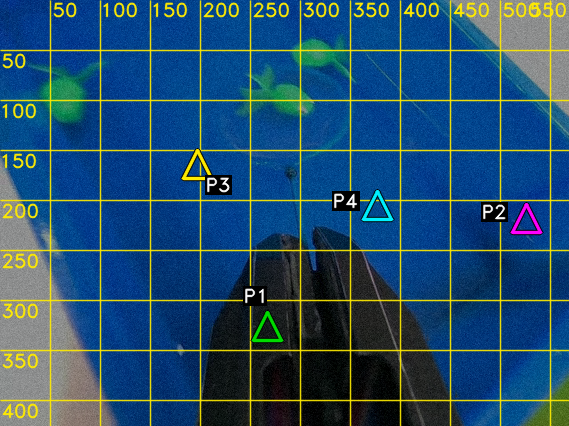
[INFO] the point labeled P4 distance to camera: 18 cm.
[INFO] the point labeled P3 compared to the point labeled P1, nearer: The point labeled P1.
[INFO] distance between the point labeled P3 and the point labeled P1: 13 cm.
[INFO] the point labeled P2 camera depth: 16 cm.
